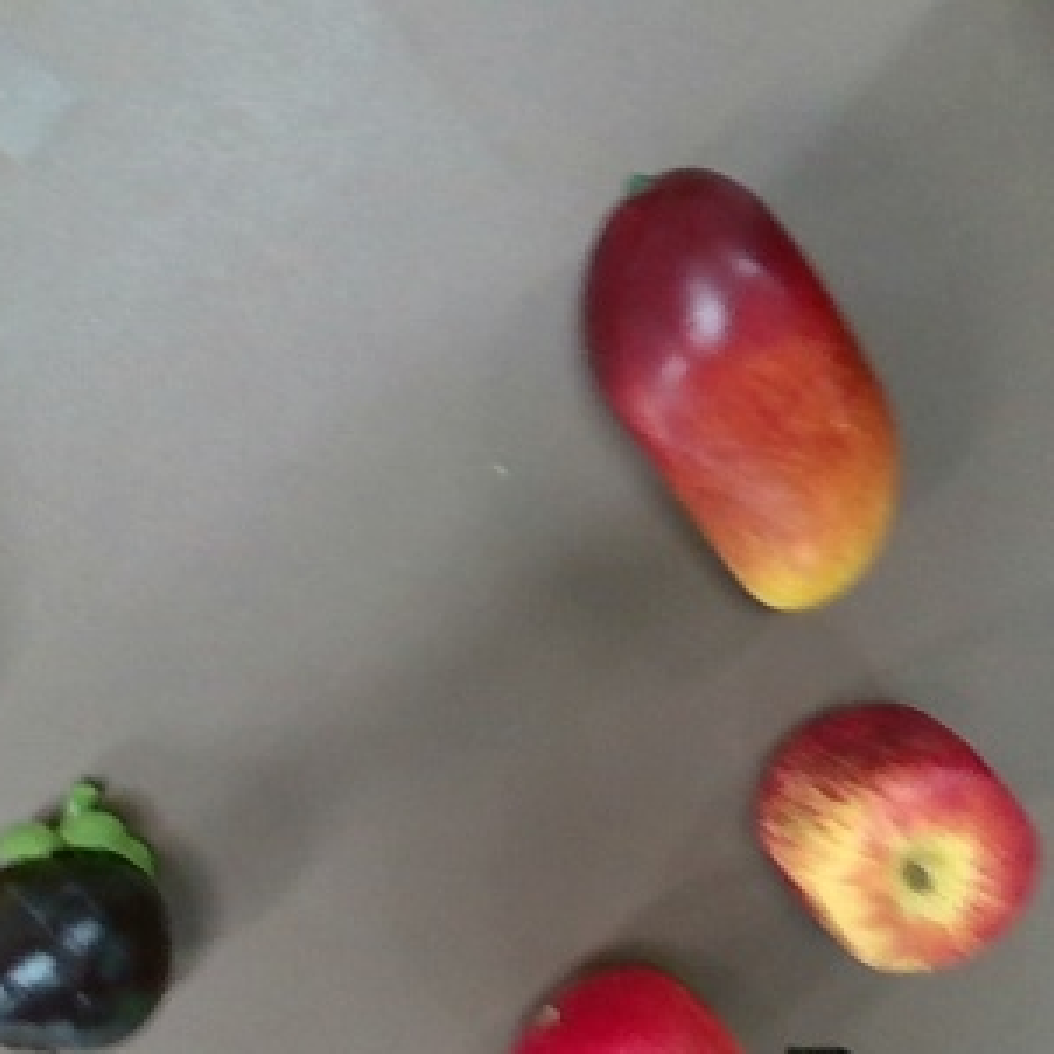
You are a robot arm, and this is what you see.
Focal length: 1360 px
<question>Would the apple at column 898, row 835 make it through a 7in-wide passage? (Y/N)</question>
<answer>Y</answer>
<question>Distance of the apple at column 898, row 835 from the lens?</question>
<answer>0.355m or so.</answer>
